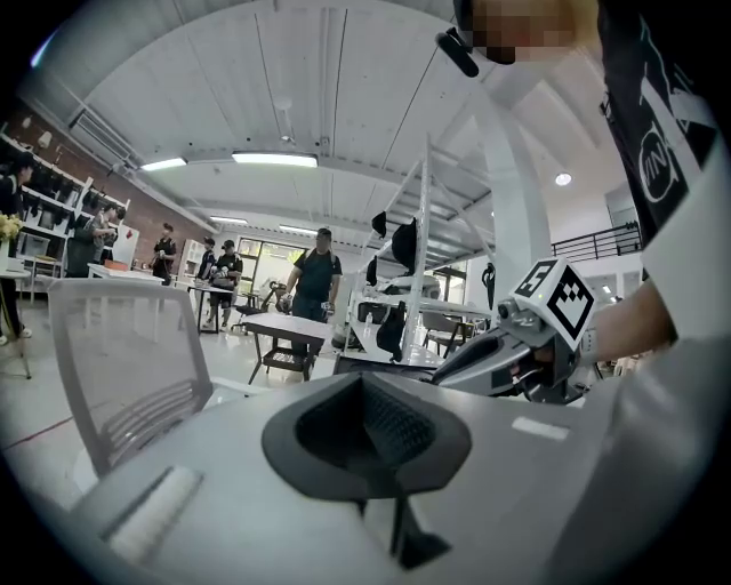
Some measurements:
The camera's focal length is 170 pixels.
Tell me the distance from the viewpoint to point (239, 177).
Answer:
Its depth is about 104.7 in.
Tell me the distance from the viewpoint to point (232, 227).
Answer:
Its depth is about 175.1 in.
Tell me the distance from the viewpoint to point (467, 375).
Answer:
Its depth is about 5.3 in.
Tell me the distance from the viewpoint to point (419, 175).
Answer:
Its depth is about 40.5 in.
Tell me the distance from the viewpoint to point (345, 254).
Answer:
Its depth is about 197.0 in.
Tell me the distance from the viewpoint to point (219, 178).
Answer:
Its depth is about 103.0 in.
